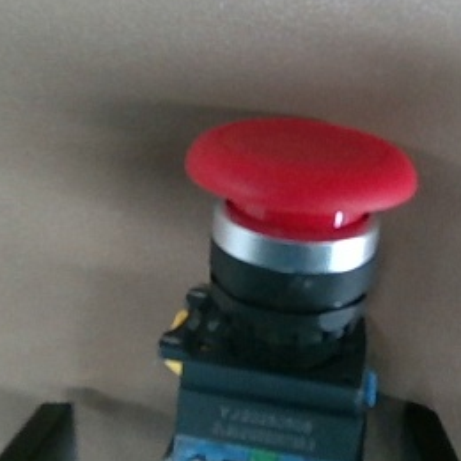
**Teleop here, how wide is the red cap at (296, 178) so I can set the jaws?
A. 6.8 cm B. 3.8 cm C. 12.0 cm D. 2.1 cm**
B. 3.8 cm

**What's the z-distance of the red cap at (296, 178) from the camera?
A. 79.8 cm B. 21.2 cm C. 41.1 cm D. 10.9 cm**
D. 10.9 cm

